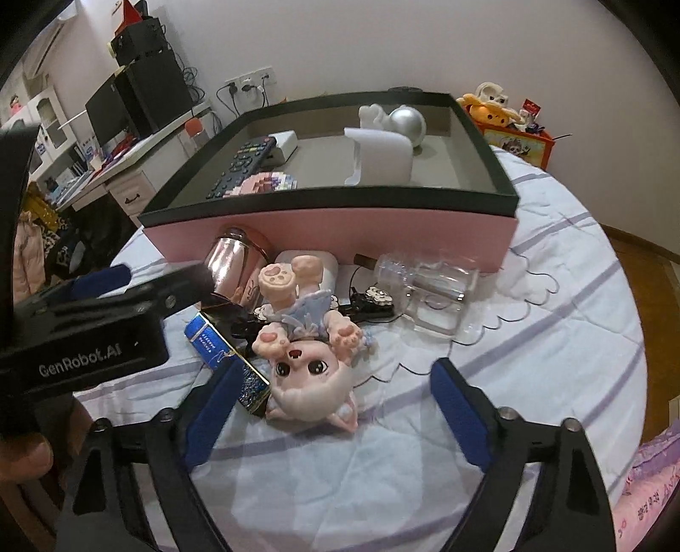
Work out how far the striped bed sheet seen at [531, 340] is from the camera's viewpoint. 117 mm
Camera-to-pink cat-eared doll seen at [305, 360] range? 107 mm
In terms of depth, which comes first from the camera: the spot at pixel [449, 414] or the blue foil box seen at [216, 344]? The spot at pixel [449, 414]
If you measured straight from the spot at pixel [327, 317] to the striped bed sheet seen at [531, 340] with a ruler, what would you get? 117 mm
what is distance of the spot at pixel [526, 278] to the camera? 139 mm
